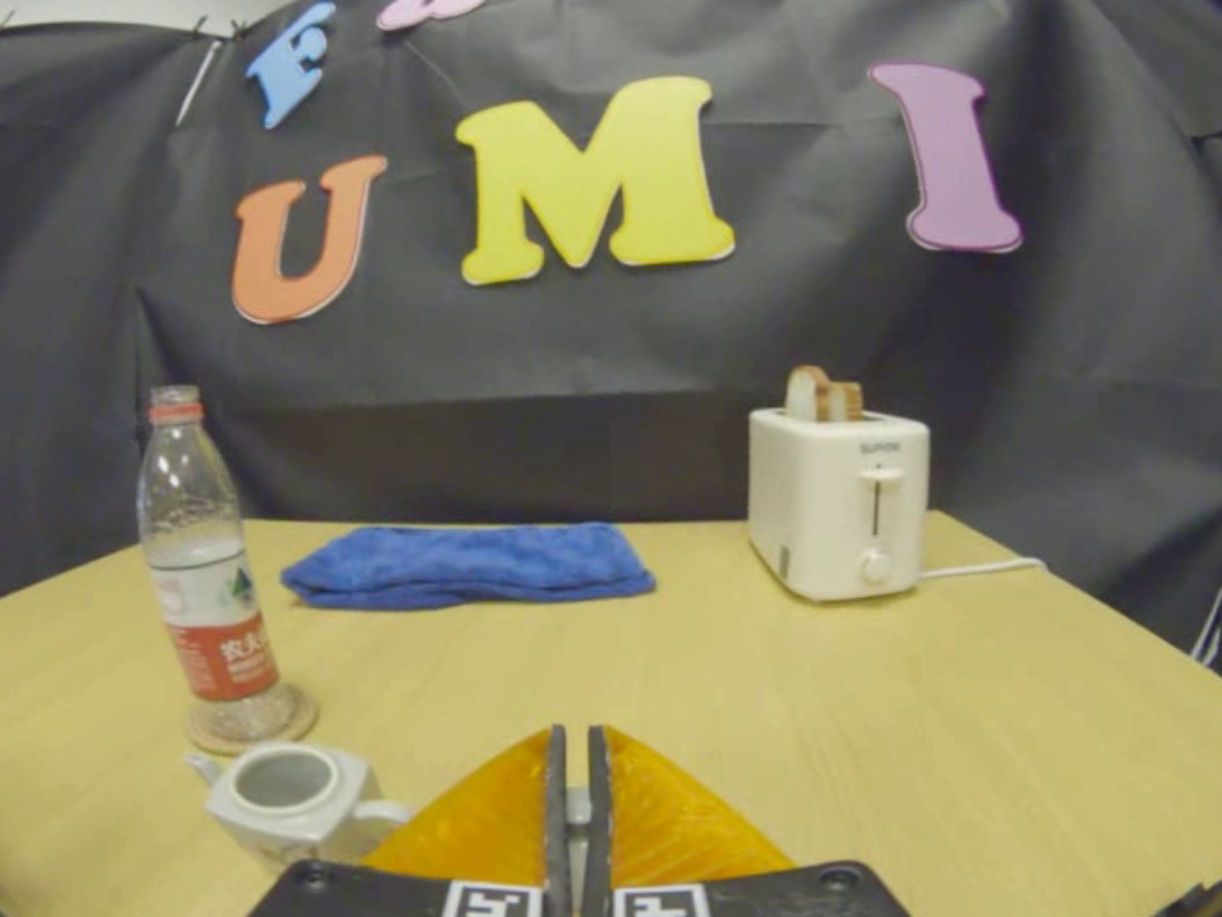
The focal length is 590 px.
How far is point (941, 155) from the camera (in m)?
0.45
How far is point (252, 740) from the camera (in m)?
0.27
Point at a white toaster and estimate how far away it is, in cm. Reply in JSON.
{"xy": [833, 469], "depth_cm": 40.7}
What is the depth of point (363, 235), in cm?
72.4
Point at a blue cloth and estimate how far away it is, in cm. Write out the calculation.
Position in the image: (393, 567)
Endpoints: (284, 571), (639, 563)
Apparent span = √((639 - 284)² + (571 - 563)²) = 355 px
Real span ≈ 32.3 cm
Distance = focal length · real span / apparent span = 590 · 32.3 / 355 = 53.7 cm
